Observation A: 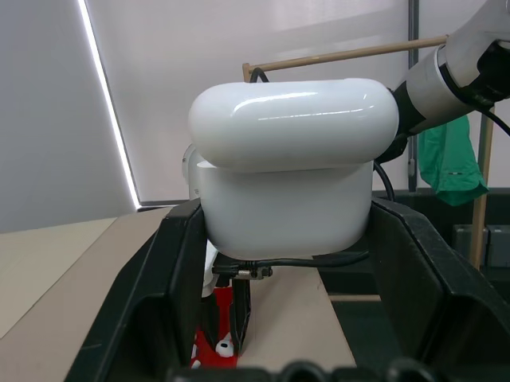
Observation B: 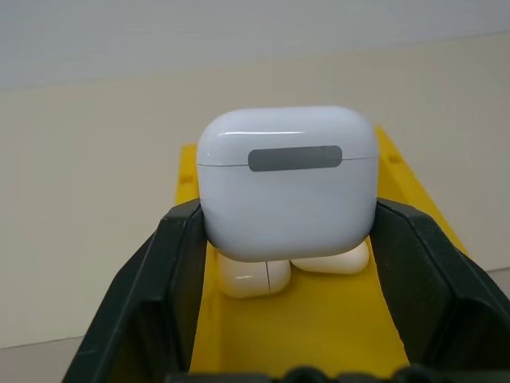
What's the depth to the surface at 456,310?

2.3 inches

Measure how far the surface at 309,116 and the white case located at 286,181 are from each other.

0.7 inches

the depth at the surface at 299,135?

3.2 inches

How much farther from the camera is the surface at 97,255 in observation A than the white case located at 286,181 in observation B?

17.4 inches

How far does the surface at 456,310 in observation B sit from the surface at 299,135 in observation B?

2.0 inches

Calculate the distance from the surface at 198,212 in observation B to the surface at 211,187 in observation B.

0.3 inches

